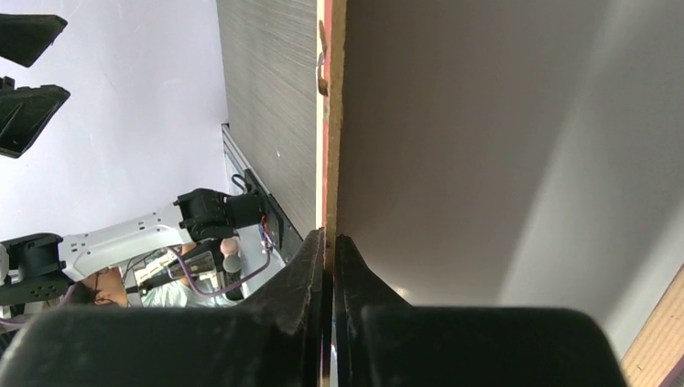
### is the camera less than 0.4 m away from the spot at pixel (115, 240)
No

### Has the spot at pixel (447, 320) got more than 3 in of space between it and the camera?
No

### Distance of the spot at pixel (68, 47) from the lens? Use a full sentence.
The z-distance from the camera to the spot at pixel (68, 47) is 744 mm.

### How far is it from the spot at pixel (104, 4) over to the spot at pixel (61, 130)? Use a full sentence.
From the spot at pixel (104, 4) to the spot at pixel (61, 130) it is 275 mm.

